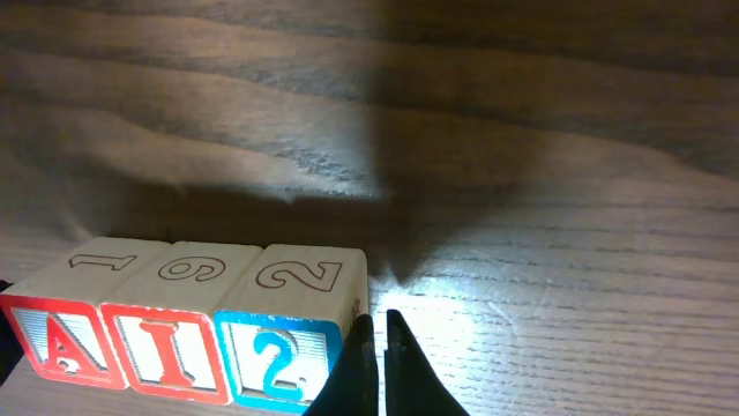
Q1. Gripper needs to go left or right to reach the cube at x=157, y=310?
(A) left (B) right
A1. (A) left

Q2. In the hand cam, gripper up or down to aim squarely at the cube at x=157, y=310?
(A) down (B) up
A2. (B) up

Q3. side-to-side offset of the block at x=50, y=302 from fingertips
(A) 7.7 centimeters to the left (B) 7.7 centimeters to the right
A3. (A) 7.7 centimeters to the left

